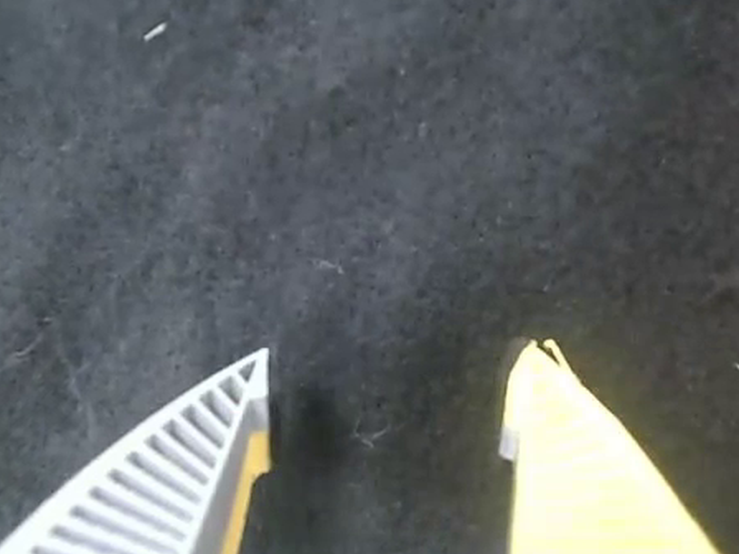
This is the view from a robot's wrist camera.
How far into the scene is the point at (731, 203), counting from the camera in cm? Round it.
14 cm.
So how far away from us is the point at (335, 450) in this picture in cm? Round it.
13 cm.
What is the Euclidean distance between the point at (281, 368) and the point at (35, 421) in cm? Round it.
4 cm.
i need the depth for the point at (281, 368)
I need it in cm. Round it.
13 cm.
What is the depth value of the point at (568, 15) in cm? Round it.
13 cm.
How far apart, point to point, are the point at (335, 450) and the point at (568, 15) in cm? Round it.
9 cm.
